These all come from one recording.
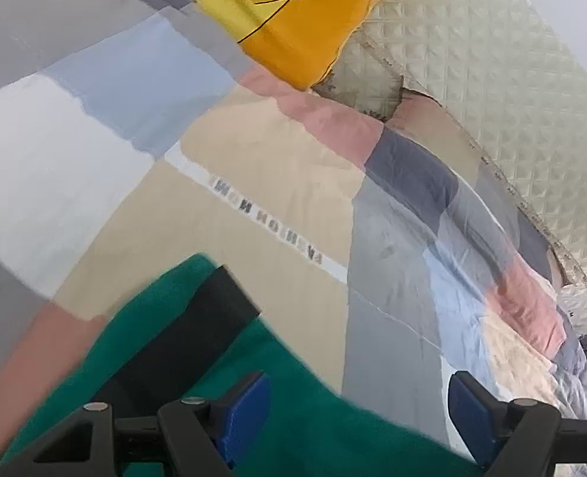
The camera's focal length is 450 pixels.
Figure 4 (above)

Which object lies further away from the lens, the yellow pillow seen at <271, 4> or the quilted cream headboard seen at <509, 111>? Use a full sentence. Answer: For the yellow pillow seen at <271, 4> versus the quilted cream headboard seen at <509, 111>, the deeper object is the quilted cream headboard.
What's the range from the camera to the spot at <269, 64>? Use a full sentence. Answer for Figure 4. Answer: In camera coordinates, the spot at <269, 64> has a depth of 76.3 cm.
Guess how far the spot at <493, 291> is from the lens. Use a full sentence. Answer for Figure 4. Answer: The spot at <493, 291> sits 77.5 cm from the camera.
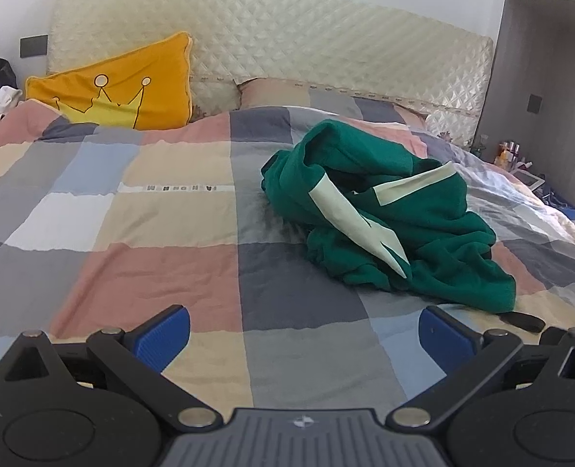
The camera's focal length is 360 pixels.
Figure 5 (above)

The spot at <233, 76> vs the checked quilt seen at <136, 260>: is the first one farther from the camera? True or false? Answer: true
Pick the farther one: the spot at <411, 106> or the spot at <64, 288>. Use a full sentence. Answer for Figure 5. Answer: Ranking the spot at <411, 106> and the spot at <64, 288> by depth, the farther comes out as the spot at <411, 106>.
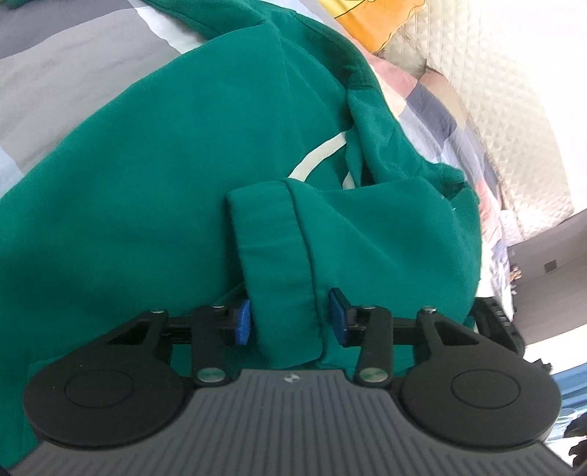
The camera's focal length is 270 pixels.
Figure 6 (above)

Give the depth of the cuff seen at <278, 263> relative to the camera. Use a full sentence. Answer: In camera coordinates, the cuff seen at <278, 263> has a depth of 14.7 cm.
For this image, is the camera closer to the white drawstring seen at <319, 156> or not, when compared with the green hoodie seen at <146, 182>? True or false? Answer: false
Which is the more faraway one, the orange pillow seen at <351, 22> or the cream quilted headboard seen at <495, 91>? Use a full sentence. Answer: Between the cream quilted headboard seen at <495, 91> and the orange pillow seen at <351, 22>, the one that lies farther from the camera is the cream quilted headboard.
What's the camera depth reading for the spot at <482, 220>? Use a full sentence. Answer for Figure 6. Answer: The distance between the lens and the spot at <482, 220> is 73.9 cm.
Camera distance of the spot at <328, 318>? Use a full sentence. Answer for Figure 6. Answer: The distance between the lens and the spot at <328, 318> is 14.3 cm.
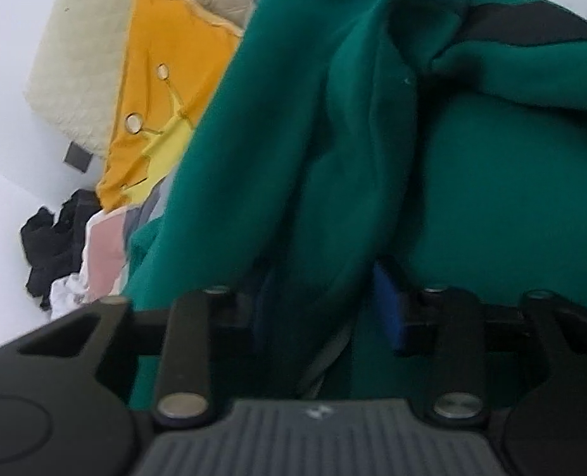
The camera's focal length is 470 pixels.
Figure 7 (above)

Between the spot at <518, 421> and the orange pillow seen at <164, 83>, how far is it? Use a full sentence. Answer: The distance from the orange pillow seen at <164, 83> to the spot at <518, 421> is 95.6 cm.
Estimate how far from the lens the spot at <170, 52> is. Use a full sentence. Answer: Relative to the camera, the spot at <170, 52> sits at a depth of 87.0 cm.
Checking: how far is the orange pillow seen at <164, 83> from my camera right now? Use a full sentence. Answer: Looking through the camera, the orange pillow seen at <164, 83> is about 89.9 cm away.
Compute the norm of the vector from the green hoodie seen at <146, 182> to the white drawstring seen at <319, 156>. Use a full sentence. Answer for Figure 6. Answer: The 3D distance between the green hoodie seen at <146, 182> and the white drawstring seen at <319, 156> comes to 17.7 cm.
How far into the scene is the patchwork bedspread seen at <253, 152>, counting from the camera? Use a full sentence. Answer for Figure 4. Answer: In camera coordinates, the patchwork bedspread seen at <253, 152> has a depth of 53.4 cm.
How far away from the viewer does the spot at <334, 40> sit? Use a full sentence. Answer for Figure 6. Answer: Looking through the camera, the spot at <334, 40> is about 36.8 cm away.
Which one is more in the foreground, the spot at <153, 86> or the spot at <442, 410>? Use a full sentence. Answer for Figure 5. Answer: Weighing the spot at <153, 86> against the spot at <442, 410> for camera distance, the nearer is the spot at <442, 410>.
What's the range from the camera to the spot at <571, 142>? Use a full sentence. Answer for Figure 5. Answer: Looking through the camera, the spot at <571, 142> is about 127.8 cm away.
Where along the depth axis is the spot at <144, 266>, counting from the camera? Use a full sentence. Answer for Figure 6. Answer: The image puts the spot at <144, 266> at a depth of 13.3 cm.
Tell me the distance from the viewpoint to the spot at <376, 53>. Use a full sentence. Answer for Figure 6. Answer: Looking through the camera, the spot at <376, 53> is about 75.3 cm away.
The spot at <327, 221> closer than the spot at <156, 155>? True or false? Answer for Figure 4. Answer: false
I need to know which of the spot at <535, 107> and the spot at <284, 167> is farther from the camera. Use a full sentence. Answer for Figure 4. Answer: For the spot at <535, 107> versus the spot at <284, 167>, the deeper object is the spot at <535, 107>.
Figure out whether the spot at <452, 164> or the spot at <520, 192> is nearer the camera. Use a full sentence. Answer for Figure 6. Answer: Of the spot at <520, 192> and the spot at <452, 164>, nearest the camera position is the spot at <452, 164>.
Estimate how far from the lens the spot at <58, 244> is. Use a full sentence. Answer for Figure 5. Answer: In camera coordinates, the spot at <58, 244> has a depth of 51.2 cm.
